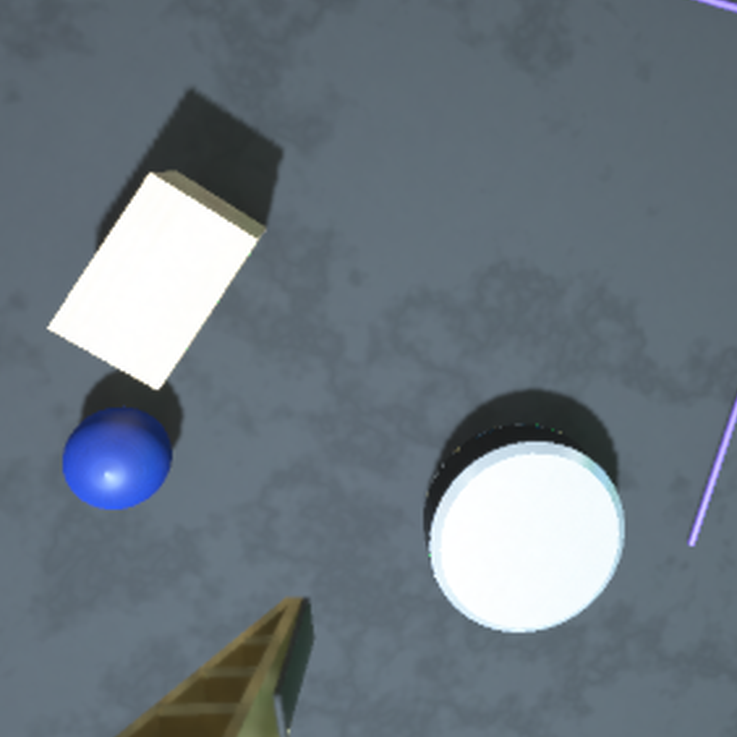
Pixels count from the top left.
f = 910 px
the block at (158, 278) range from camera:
33.1 centimeters
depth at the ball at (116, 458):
36.5 centimeters
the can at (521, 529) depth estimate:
38.5 centimeters
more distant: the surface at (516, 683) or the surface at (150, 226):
the surface at (516, 683)
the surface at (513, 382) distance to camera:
40.8 centimeters
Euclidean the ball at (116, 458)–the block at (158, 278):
7.6 centimeters
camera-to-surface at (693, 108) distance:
38.4 centimeters
